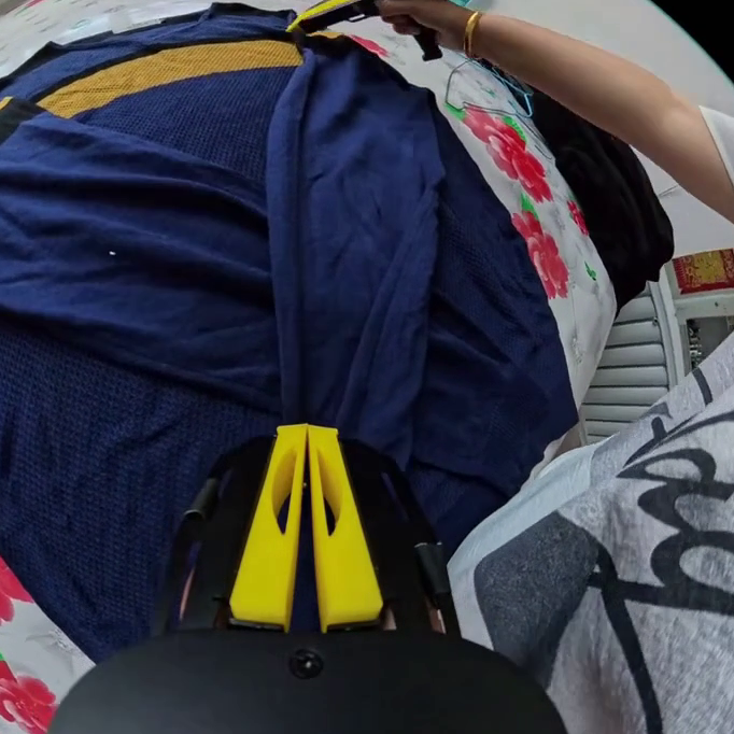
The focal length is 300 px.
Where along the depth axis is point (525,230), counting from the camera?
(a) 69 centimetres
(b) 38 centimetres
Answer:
b
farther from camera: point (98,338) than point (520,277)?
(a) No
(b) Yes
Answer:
a
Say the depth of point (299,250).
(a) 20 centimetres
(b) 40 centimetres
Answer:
a
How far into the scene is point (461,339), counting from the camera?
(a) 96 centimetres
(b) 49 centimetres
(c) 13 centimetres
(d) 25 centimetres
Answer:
d
